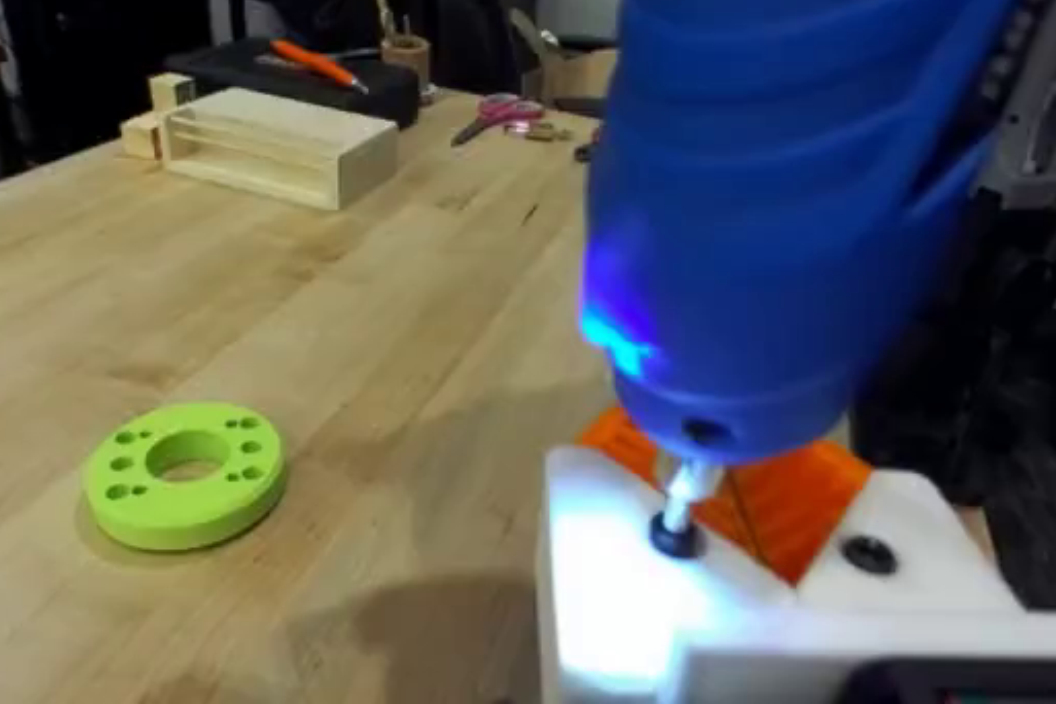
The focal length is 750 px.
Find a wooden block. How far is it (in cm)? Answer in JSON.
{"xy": [307, 155], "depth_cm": 65.2}
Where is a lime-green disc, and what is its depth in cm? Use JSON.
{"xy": [184, 470], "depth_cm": 37.4}
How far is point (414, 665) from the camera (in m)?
0.303
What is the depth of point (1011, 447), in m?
1.710
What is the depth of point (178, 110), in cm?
69.2
